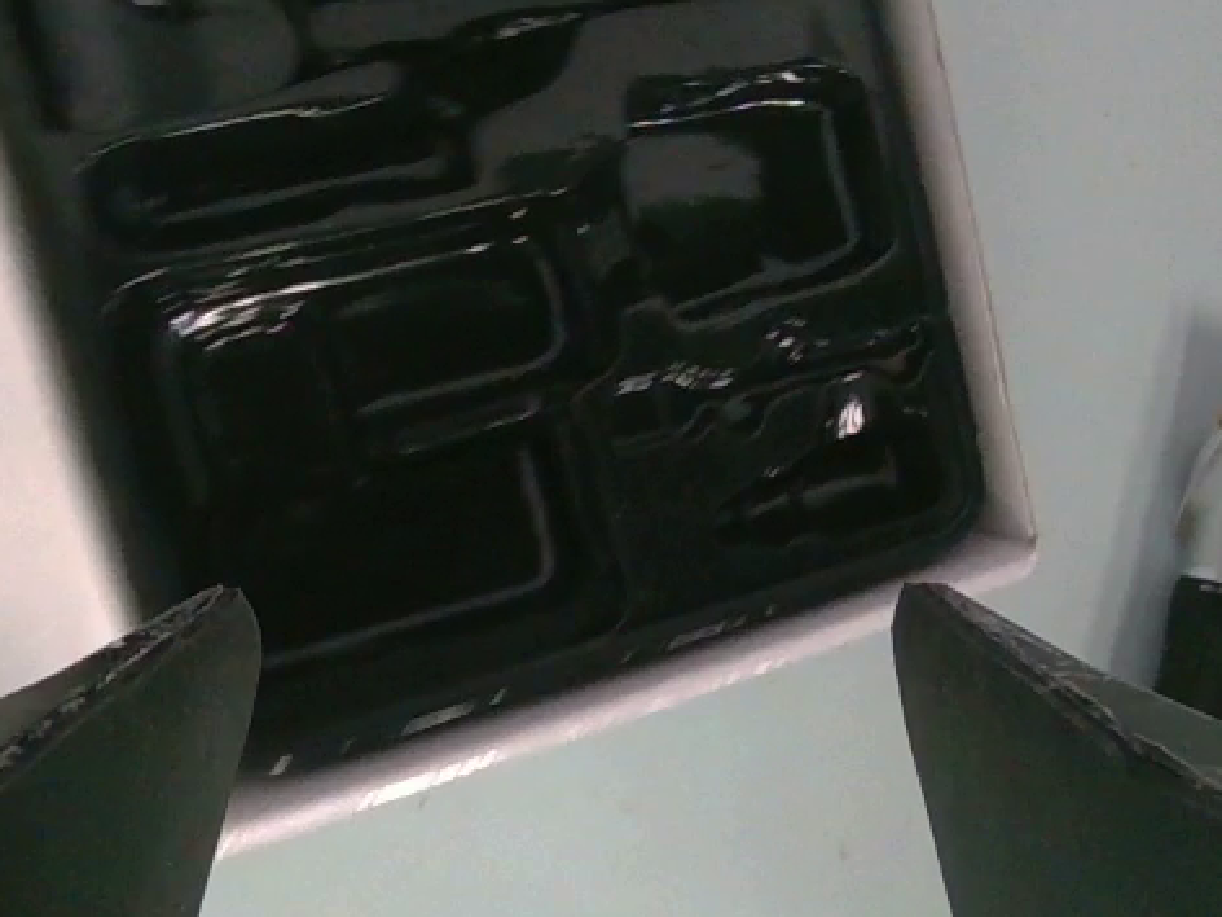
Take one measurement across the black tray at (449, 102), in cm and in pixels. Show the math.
Actual size ~ 19.1 cm
Edge pixels: (55, 322), (895, 86)
Size in pixels = sqrt((895 - 55)**2 + (322 - 86)**2) = 873 px
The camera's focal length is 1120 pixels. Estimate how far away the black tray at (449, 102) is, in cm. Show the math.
Depth = focal length * actual size / size in pixels = 1120 * 19.1 / 873 = 24.5 cm
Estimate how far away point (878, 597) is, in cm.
26.3
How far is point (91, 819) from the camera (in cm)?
9.9
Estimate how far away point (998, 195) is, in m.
0.332
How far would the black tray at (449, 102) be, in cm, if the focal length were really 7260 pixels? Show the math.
Depth = focal length * actual size / size in pixels = 7260 * 19.1 / 873 = 158.8 cm
